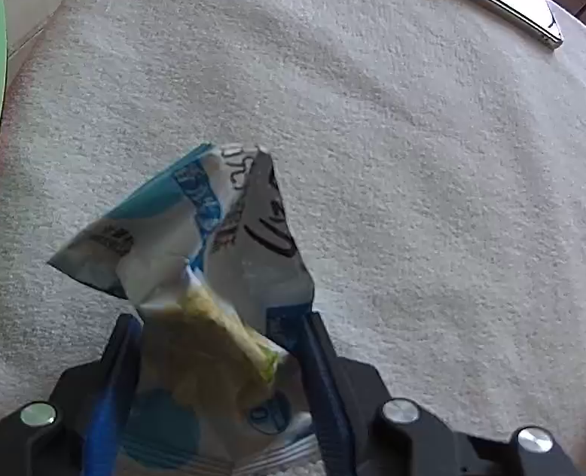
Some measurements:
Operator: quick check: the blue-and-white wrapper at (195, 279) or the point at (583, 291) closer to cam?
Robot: blue-and-white wrapper at (195, 279)
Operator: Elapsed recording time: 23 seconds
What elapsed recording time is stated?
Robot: The stated elapsed recording time is 23 seconds.
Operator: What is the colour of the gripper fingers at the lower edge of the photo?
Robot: Black or dark grey
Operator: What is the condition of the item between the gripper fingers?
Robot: The item is crumpled.
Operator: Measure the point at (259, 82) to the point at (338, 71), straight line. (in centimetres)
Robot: 3.9
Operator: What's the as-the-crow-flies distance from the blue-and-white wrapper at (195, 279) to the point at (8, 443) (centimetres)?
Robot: 4.8
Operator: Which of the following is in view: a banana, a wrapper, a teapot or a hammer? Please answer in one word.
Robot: Wrapper
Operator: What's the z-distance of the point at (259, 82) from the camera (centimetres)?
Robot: 17.3
